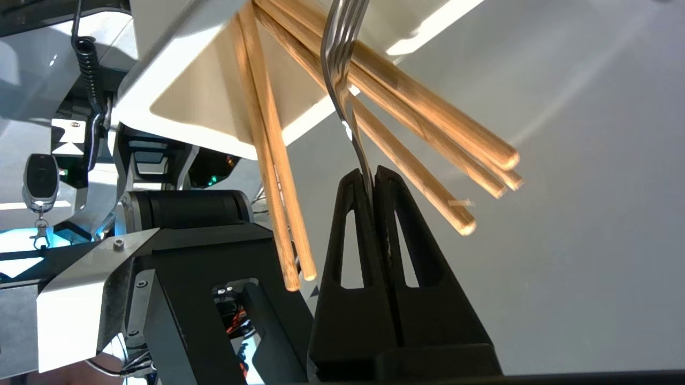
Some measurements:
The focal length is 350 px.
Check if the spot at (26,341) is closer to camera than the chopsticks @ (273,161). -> No.
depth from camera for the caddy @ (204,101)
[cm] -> Roughly 15.0 centimeters.
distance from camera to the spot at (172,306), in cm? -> Roughly 36.9 centimeters.
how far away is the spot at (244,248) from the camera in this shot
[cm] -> Roughly 47.3 centimeters.
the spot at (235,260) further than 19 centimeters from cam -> Yes.
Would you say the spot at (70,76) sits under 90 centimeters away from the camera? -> Yes.
